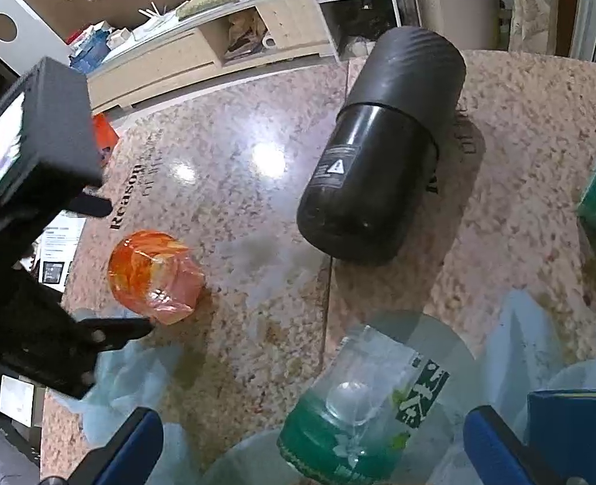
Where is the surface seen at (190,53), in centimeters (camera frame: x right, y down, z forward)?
(-55.0, -99.4, 162.2)

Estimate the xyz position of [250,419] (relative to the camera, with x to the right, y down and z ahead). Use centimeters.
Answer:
(-3.3, 11.7, 22.0)

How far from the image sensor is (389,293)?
22.6 cm

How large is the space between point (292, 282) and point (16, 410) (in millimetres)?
1546

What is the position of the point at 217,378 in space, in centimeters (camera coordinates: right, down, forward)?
(-5.9, 9.6, 24.2)

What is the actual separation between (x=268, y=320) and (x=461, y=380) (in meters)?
0.136

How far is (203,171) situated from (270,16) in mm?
1416

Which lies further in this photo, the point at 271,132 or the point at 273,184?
the point at 271,132

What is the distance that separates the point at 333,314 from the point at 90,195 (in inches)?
7.74

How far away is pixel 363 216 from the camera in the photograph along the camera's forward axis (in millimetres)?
190

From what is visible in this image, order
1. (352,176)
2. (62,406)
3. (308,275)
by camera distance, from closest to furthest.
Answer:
(352,176) < (308,275) < (62,406)

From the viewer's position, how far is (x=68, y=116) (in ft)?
0.404

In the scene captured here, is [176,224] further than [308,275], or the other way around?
[176,224]

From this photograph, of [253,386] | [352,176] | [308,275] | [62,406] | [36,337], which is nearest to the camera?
[36,337]

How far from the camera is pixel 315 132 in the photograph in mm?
314

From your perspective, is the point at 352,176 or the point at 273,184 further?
the point at 273,184

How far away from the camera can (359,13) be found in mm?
1346

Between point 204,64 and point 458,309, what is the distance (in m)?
1.880

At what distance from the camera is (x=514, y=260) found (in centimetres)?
20.5

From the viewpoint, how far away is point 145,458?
0.286ft

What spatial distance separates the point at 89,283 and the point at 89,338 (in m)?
0.218

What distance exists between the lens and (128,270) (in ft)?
0.767

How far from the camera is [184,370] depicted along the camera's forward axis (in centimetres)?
25.5
